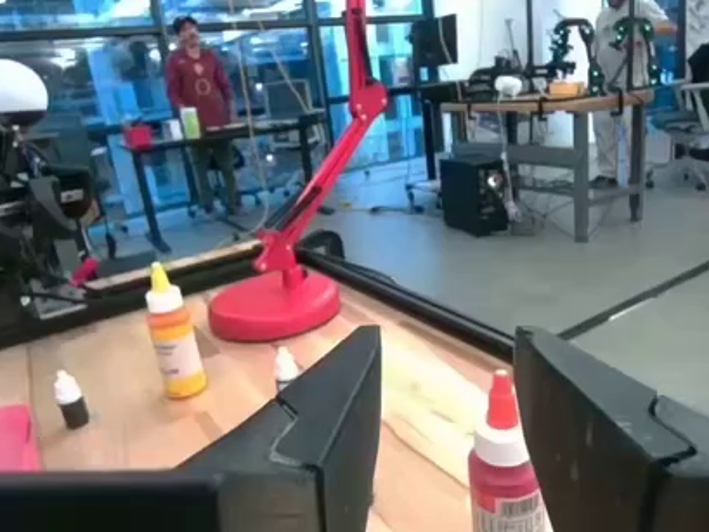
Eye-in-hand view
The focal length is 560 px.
I want the one farther from the camera, the surface at (x=117, y=162) or the surface at (x=507, y=529).
Answer:
surface at (x=117, y=162)
I want the one farther from the camera, the surface at (x=605, y=345) or the surface at (x=406, y=12).
Answer:
surface at (x=406, y=12)
I want the one farther from the camera, the surface at (x=415, y=155) or the surface at (x=467, y=40).
Answer:
surface at (x=415, y=155)
Quick check: how far is the surface at (x=605, y=345) from the surface at (x=415, y=155)? (Unit: metres)
Answer:
3.24
how far apart the surface at (x=117, y=162) and the surface at (x=406, y=12)
(Unit: metres)
Answer:
2.63
I'd like the distance from the camera to the surface at (x=21, y=18). (Unit: metres)
Answer:
4.08
Measure how far the surface at (x=507, y=529) and the surface at (x=21, y=18) are from each other. (Unit: metres)
Answer:
4.86
